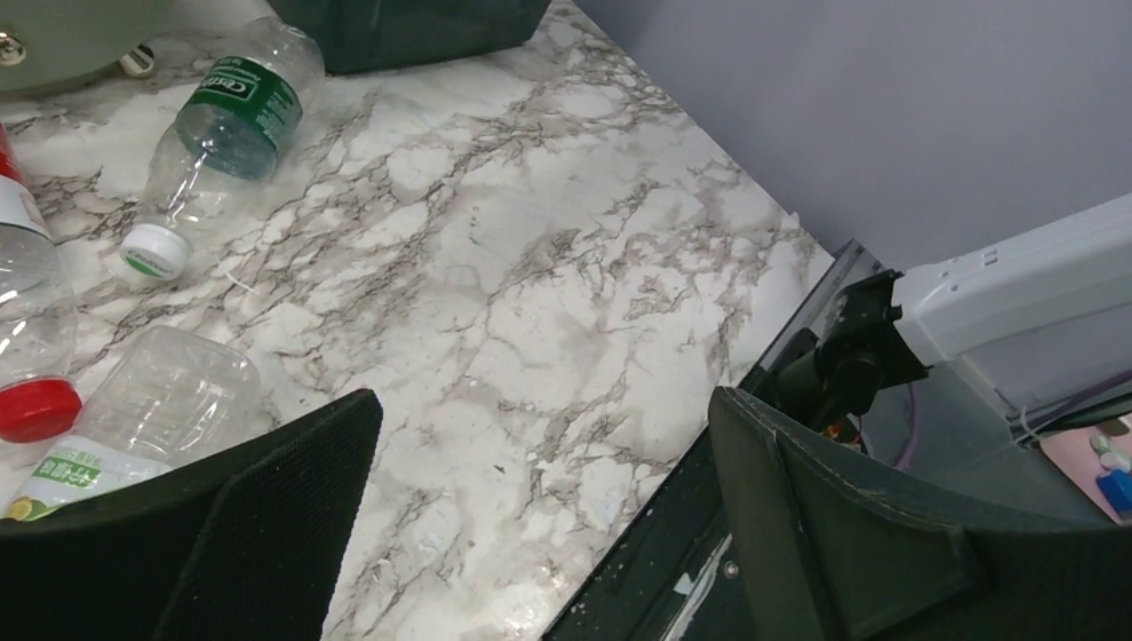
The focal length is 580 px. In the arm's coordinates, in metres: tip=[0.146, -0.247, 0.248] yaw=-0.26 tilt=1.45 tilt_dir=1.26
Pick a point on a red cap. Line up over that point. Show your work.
Red cap: at (40, 403)
Going straight down, the gripper lands at: (394, 567)
Gap right in the picture: about -0.178 m
Gap up in the picture: about 0.052 m
Picture right, in the arm's axes = (cos(yaw), sin(yaw)) = (cos(-0.26), sin(-0.26)) = (0.966, -0.257)
Picture up, in the arm's axes = (-sin(yaw), cos(yaw)) = (0.257, 0.966)
Move = gap right * picture right + gap up * picture up = -0.178 * (0.966, -0.257) + 0.052 * (0.257, 0.966) = (-0.159, 0.096) m
New position = tip + move = (0.146, -0.247) + (-0.159, 0.096) = (-0.013, -0.151) m
Length of the move = sqrt((-0.159)^2 + 0.096^2) = 0.186 m
Lined up before the move (within 0.02 m)? 0.186 >= 0.02, so no
